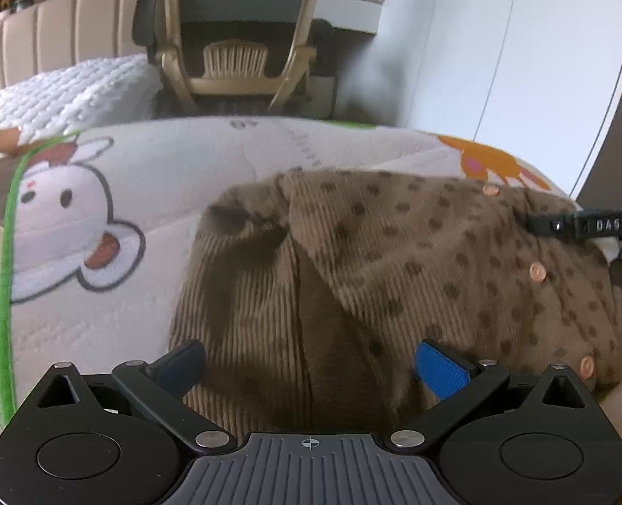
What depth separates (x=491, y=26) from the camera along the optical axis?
698mm

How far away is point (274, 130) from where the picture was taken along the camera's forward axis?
34.7 cm

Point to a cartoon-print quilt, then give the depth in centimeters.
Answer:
[176,179], 27.5 centimeters

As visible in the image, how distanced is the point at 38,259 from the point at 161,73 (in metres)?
0.869

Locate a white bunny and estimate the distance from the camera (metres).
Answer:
[66, 219], 0.218 metres

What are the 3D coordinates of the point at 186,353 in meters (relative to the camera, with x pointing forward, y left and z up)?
(0.114, 0.047, -0.037)

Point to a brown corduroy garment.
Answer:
(397, 259)

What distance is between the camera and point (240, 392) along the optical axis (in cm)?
12.7

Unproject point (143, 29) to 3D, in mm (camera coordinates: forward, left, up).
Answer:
(718, 493, 658)

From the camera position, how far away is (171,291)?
0.198 m

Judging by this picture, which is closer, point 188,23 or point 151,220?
point 151,220

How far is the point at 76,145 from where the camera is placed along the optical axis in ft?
0.986

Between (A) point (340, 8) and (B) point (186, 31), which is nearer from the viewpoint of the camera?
(B) point (186, 31)

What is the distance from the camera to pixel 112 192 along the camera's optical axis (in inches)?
9.77

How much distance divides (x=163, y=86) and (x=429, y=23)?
0.937m

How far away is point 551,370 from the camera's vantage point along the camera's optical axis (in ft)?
0.252

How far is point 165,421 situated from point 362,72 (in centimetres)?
167.7

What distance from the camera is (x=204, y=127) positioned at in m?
0.345

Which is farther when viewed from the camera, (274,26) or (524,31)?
(274,26)

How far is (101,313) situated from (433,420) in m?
0.188
